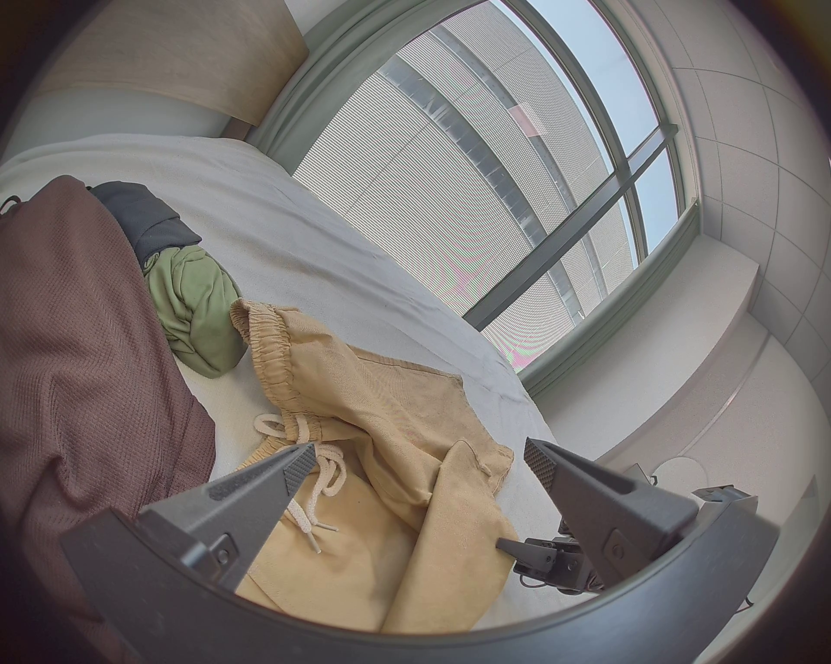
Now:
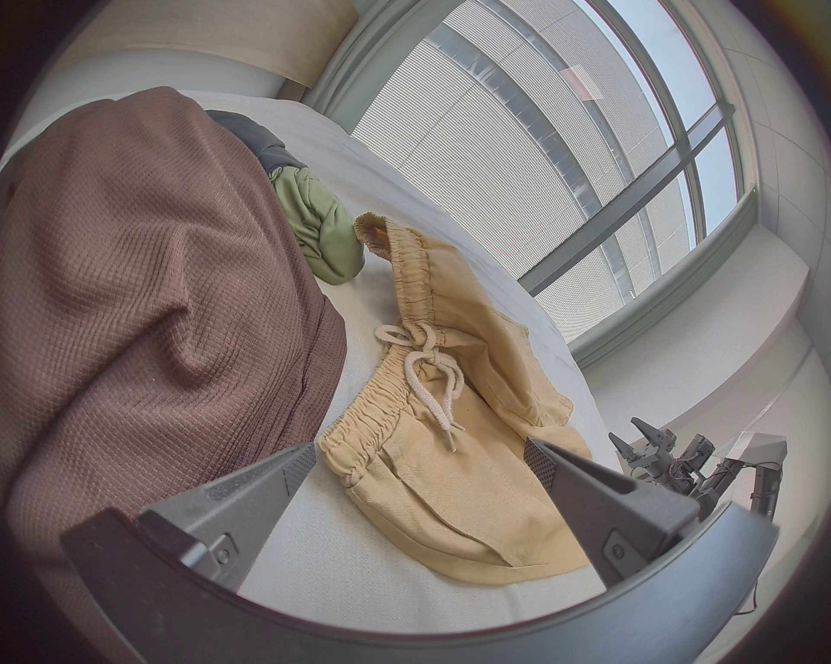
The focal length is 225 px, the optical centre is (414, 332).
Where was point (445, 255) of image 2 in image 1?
[311, 350]
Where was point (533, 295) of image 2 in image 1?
[480, 328]
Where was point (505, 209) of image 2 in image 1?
[450, 245]
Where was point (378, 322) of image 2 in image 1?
[259, 410]
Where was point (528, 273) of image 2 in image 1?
[477, 305]
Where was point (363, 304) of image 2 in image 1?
[244, 395]
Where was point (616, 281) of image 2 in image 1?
[564, 303]
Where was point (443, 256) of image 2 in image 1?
[308, 352]
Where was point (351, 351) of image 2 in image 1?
[221, 456]
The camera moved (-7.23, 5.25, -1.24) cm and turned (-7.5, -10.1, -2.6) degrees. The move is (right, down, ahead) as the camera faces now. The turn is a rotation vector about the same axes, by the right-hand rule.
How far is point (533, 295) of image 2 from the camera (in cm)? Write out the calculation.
Match in image 1: (480, 328)
Lens distortion: too large to triangulate
Estimated depth ≈ 136.9 cm
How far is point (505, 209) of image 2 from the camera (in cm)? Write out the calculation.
Match in image 1: (450, 245)
Lens distortion: too large to triangulate
Estimated depth ≈ 111.7 cm
